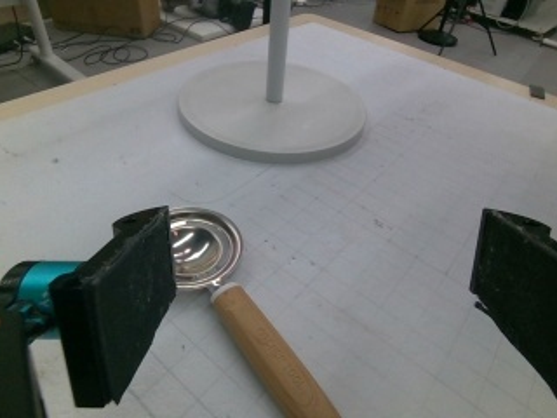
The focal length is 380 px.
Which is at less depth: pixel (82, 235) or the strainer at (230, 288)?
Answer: strainer at (230, 288)
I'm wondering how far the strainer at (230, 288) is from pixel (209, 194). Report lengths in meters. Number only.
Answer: 0.110
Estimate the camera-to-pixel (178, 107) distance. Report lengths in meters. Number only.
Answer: 0.412
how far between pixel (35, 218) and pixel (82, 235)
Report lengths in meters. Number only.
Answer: 0.042
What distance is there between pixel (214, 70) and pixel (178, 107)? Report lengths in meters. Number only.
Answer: 0.082
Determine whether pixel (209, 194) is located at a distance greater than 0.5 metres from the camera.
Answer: No.
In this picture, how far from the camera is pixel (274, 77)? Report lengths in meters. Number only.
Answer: 0.399
